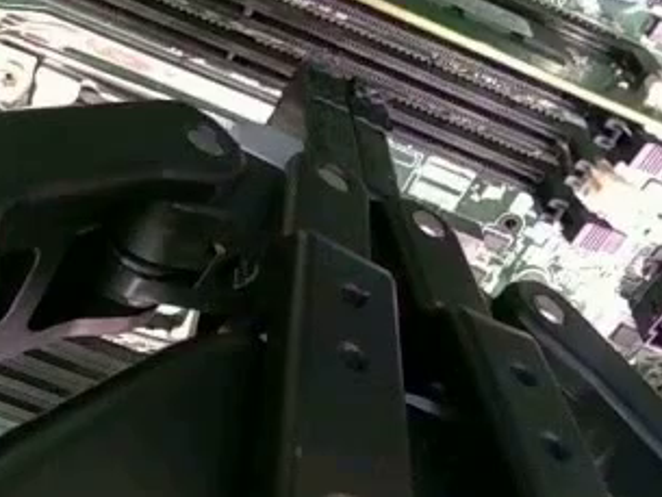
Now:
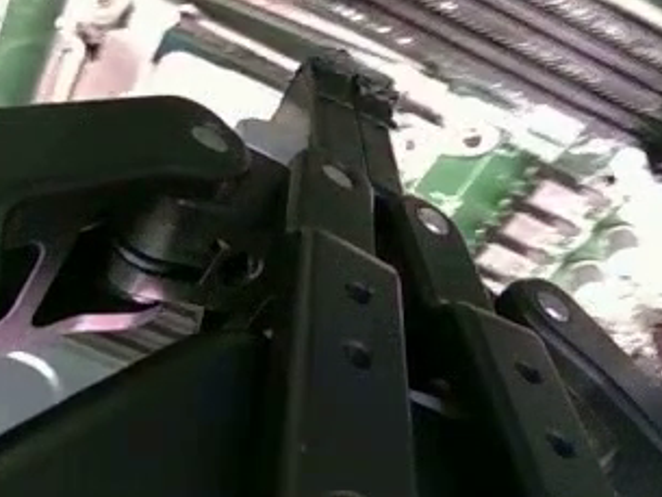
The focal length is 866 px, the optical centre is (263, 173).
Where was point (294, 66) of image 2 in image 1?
hidden
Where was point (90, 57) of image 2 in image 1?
hidden
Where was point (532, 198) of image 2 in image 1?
hidden
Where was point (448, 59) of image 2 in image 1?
hidden
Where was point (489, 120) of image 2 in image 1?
hidden
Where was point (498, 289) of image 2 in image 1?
hidden
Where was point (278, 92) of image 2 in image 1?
hidden
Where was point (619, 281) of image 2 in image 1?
hidden
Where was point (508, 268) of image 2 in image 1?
hidden
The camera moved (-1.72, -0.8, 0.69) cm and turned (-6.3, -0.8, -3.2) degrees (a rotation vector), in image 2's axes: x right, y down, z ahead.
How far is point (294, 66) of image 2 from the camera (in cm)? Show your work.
Match in image 1: hidden, so can't triangulate
Estimated depth ≈ 17.4 cm
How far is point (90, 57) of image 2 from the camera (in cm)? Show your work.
Match in image 1: hidden, so can't triangulate
Estimated depth ≈ 18.0 cm
